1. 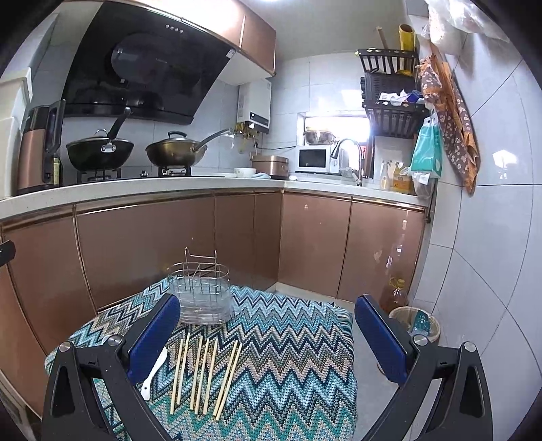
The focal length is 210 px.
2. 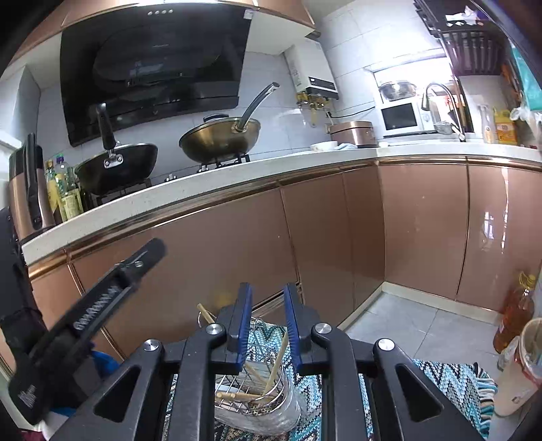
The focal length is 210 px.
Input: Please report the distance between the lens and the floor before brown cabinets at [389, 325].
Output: 32.6in
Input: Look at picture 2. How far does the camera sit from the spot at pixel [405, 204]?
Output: 31.4in
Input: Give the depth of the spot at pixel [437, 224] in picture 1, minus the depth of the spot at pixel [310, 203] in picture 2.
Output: 3.9in
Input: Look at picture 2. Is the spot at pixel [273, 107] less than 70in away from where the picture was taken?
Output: yes
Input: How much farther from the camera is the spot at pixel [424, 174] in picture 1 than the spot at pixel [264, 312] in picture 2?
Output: 4.2in
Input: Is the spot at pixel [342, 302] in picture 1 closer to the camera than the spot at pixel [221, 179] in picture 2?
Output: no
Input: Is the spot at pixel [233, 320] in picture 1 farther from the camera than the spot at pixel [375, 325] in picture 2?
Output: no
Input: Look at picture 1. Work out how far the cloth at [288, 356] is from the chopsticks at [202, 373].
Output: 6.8in
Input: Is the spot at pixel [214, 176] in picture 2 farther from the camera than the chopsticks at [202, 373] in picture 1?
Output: yes
